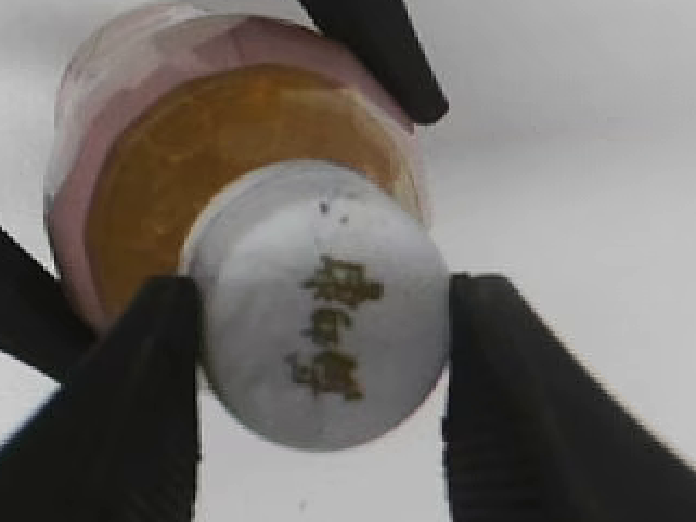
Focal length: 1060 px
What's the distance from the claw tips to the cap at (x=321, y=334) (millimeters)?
approx 6 millimeters
